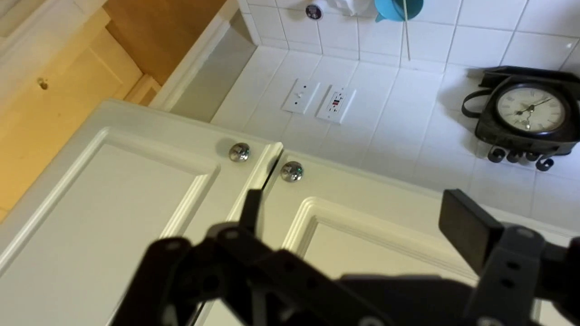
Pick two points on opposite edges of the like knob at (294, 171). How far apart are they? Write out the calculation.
Actual span ≈ 3.1 cm
Edge pixels: (279, 171), (303, 171)
Span in the image = 303 - 279 = 24 px
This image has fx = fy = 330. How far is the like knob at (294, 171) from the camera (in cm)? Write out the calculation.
Depth = focal length × actual span / span in the image = 330 × 3.1 / 24 = 42.6 cm
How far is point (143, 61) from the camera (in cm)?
326.6
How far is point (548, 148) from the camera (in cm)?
67.1
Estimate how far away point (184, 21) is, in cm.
248.4
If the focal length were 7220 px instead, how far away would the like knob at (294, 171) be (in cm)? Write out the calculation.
Depth = focal length × actual span / span in the image = 7220 × 3.1 / 24 = 932.6 cm
